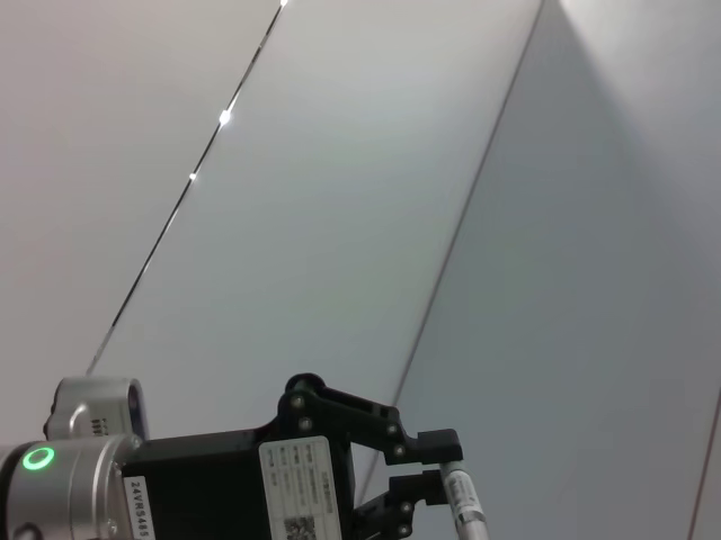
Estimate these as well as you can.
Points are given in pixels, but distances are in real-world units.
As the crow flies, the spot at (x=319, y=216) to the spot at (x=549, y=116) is 33 centimetres.
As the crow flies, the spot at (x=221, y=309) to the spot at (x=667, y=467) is 48 centimetres.
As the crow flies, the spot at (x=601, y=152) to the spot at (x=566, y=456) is 36 centimetres.
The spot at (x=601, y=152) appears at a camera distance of 80 centimetres.
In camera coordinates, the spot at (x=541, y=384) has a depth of 70 centimetres.
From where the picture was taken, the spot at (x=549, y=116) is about 90 centimetres away.
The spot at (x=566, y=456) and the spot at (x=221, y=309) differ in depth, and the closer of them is the spot at (x=566, y=456).
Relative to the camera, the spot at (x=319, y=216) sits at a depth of 86 centimetres.
